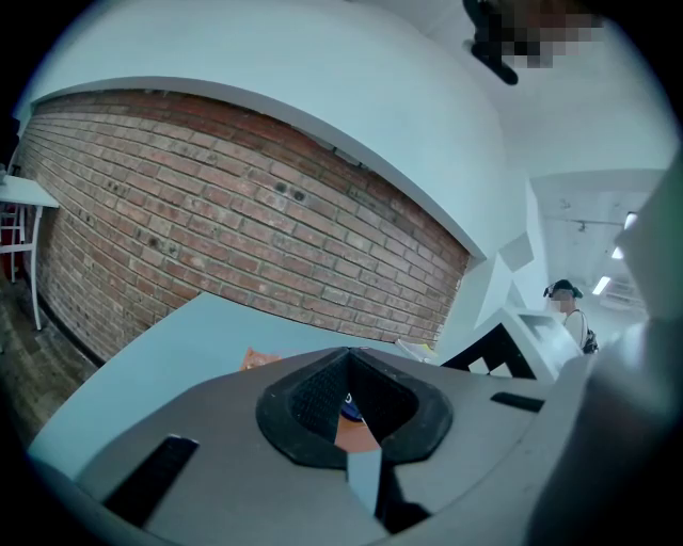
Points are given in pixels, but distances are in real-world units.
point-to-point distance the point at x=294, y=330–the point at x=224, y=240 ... 384 millimeters
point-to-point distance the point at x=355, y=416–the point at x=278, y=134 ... 800 millimeters
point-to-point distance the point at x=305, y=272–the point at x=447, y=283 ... 805 millimeters
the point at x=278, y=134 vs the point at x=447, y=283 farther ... The point at x=447, y=283
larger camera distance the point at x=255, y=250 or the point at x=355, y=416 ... The point at x=255, y=250
